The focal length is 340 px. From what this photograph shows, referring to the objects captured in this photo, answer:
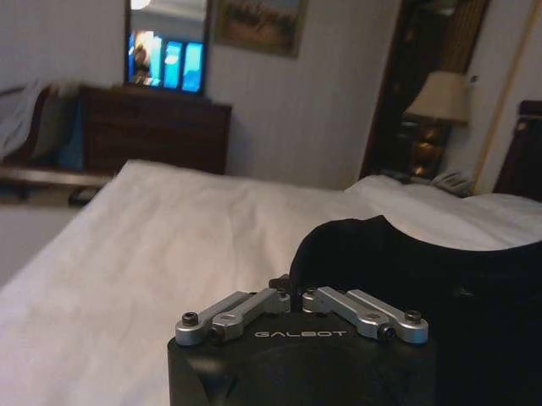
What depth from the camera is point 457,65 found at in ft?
7.960

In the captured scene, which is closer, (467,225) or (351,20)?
(467,225)

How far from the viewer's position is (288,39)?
10.249ft

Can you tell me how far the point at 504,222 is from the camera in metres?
1.136

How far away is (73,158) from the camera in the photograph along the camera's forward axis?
9.669 ft

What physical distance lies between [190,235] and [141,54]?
8.702 ft

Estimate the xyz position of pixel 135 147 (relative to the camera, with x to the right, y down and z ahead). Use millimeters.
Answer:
(-1115, -492, 2716)

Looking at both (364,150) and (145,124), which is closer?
(145,124)

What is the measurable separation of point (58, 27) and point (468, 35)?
125.18 inches

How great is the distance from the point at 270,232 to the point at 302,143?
2675 mm

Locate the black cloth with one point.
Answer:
(423,279)

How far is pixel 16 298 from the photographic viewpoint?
0.557 m

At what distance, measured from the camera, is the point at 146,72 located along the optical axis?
293.7 centimetres

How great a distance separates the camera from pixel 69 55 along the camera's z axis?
278.5cm

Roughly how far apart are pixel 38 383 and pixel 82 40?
316.5 cm

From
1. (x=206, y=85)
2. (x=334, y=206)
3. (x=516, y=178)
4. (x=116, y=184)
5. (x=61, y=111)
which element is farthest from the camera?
(x=206, y=85)

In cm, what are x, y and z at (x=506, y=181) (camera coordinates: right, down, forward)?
(139.3, -15.7, 196.9)

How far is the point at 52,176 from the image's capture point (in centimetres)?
133.7
